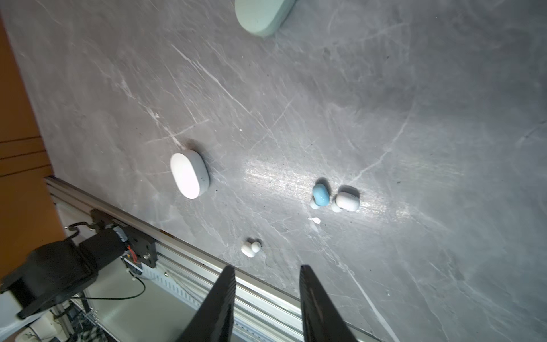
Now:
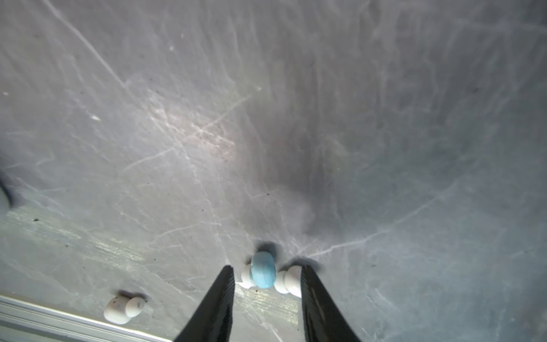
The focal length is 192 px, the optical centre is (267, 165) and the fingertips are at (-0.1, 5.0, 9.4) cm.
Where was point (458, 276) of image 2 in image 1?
[482, 178]
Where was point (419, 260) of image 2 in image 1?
[432, 169]
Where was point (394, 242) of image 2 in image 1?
[401, 156]
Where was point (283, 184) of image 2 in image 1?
[317, 136]
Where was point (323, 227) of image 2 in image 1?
[348, 157]
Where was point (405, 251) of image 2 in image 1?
[414, 163]
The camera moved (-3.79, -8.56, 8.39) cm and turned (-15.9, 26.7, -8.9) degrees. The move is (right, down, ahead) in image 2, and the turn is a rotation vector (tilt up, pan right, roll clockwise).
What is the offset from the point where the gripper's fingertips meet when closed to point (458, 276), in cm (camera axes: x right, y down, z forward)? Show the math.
Match in image 1: (482, 178)
Lens distortion: small
Without the rotation = (482, 178) rotated by (15.9, -26.7, 8.9) degrees = (343, 146)
Parallax in y = 146 − 276 = -130 px
Pixels from centre = 146 − 165 = -19 px
Depth = (focal length × move down − pixels from centre × move ahead) / parallax = (192 × (-8.56) − (-19) × 8.39) / (-130) = (-1643.52 − (-159.41)) / (-130) = -1484.11 / (-130) = 11.4 cm
Right of the camera ≈ 11.4 cm
Down from the camera ≈ 6.2 cm
Offset = (right, down, depth) − fingertips = (11.4, 6.2, 11.4) − (-0.1, 5.0, 9.4) = (11.5, 1.2, 2.0) cm
Is that point where the fingertips would close? no
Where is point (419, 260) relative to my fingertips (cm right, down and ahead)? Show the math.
Match in image 1: (432, 169)
Lens distortion: small
Without the rotation = (432, 169) rotated by (15.9, -26.7, 8.9) degrees = (318, 134)
Parallax in y = 134 − 260 = -126 px
Pixels from centre = 134 − 165 = -31 px
Depth = (focal length × move down − pixels from centre × move ahead) / parallax = (192 × (-8.56) − (-31) × 8.39) / (-126) = (-1643.52 − (-260.09)) / (-126) = -1383.43 / (-126) = 11.0 cm
Right of the camera ≈ 8.8 cm
Down from the camera ≈ 5.1 cm
Offset = (right, down, depth) − fingertips = (8.8, 5.1, 11.0) − (-0.1, 5.0, 9.4) = (8.9, 0.1, 1.6) cm
Is that point where the fingertips would close? no
